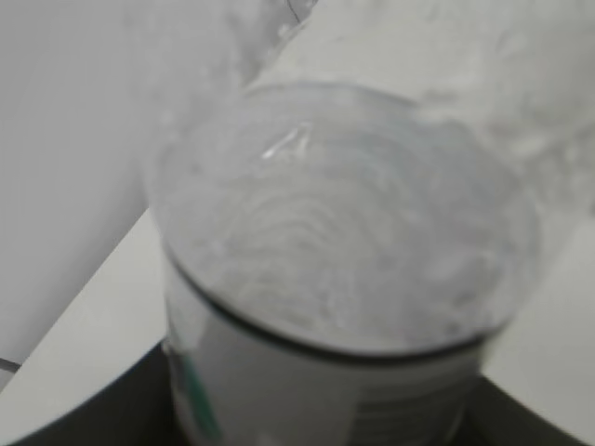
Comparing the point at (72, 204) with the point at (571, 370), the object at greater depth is the point at (72, 204).
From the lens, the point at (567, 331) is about 0.20 metres away.
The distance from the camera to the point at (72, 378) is 0.30 metres.
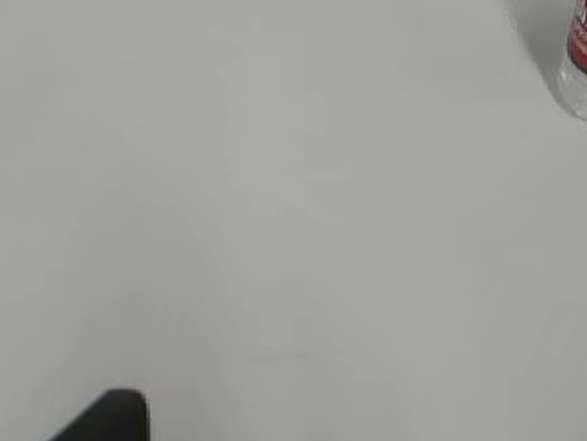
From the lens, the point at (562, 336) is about 0.42 metres away.
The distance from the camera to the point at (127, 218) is 0.50 metres.
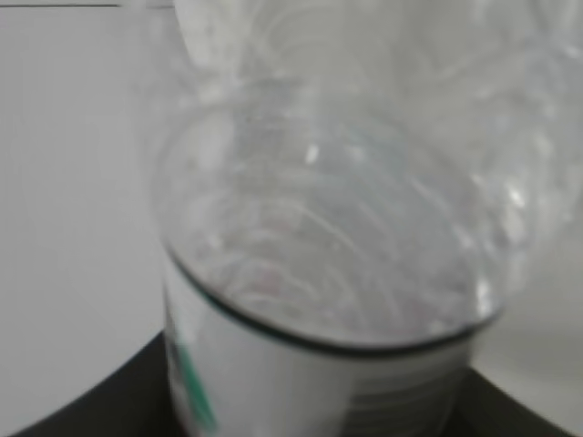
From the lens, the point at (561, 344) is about 0.19 metres away.
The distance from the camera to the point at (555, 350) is 0.20 metres.
